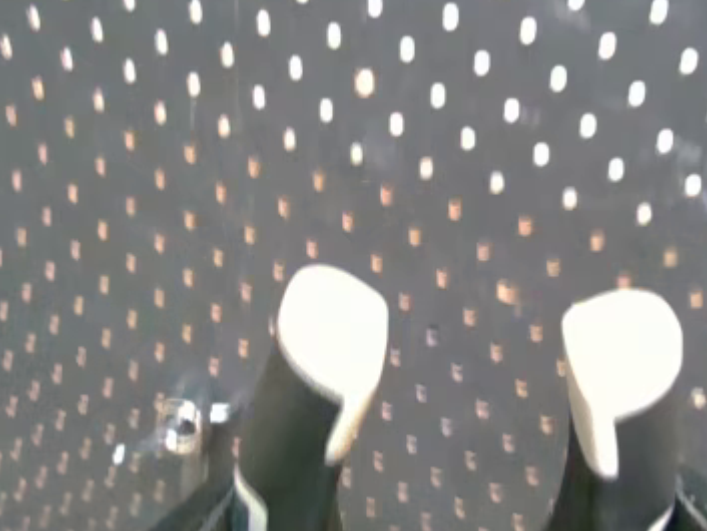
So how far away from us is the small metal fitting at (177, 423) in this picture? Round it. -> Around 31 cm.
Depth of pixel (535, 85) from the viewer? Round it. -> Around 21 cm.
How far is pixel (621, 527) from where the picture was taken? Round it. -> Around 8 cm.
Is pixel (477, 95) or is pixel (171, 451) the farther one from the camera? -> Pixel (171, 451).
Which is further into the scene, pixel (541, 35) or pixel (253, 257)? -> Pixel (253, 257).
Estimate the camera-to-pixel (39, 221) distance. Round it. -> Around 29 cm.
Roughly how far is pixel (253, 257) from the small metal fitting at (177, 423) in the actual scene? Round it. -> Around 9 cm.
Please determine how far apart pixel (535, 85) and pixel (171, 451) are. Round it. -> Around 23 cm.
